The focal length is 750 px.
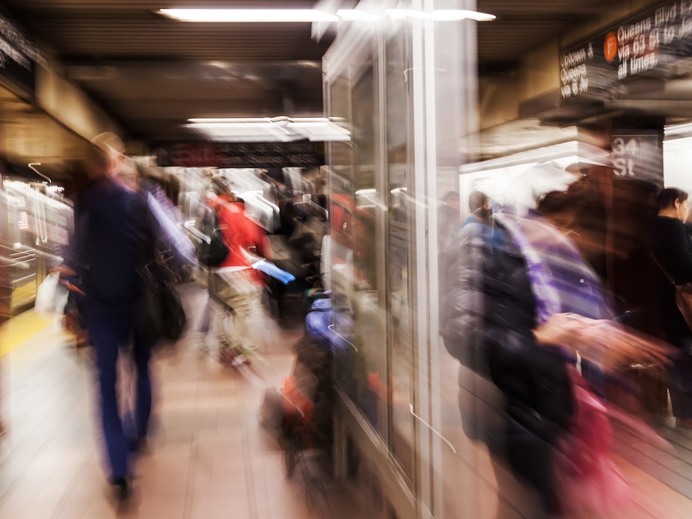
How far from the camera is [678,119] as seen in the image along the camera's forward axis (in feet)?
17.0

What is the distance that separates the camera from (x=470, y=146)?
1.85 m

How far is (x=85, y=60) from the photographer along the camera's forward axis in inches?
257

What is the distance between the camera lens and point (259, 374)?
6332 mm

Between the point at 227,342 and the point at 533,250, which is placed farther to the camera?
the point at 227,342

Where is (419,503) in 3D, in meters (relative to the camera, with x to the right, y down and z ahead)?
(0.21, 0.71, 2.17)

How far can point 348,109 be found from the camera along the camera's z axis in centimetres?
309

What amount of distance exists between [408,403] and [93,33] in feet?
15.1

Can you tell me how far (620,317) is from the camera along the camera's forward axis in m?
4.37

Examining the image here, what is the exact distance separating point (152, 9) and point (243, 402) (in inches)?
112

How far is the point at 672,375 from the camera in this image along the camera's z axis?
4648 mm

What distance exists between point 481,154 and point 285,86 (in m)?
5.57

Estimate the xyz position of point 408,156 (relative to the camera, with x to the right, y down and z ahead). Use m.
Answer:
(0.18, -0.29, 2.11)

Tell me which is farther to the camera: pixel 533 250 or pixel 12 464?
pixel 12 464

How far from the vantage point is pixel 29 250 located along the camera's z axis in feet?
44.0

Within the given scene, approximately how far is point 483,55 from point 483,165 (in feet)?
14.8

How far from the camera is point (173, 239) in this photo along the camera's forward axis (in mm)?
3682

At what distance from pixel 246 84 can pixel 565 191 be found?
20.5ft

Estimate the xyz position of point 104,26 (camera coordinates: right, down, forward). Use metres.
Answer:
(-1.78, -1.71, 5.54)

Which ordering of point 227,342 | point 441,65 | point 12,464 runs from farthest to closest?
point 227,342 → point 12,464 → point 441,65

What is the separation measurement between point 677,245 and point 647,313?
0.73 metres

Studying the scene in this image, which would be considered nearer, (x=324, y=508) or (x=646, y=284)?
(x=324, y=508)

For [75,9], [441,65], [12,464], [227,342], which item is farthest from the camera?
[227,342]
